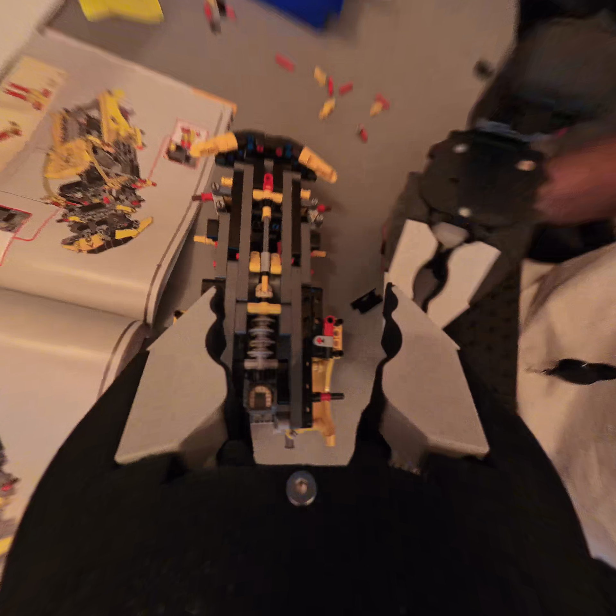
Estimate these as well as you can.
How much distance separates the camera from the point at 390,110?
Approximately 0.352 m
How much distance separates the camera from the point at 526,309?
Approximately 0.342 m
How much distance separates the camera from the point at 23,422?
Approximately 0.169 m
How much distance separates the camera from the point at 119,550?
Approximately 0.042 m
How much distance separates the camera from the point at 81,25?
Approximately 0.266 m
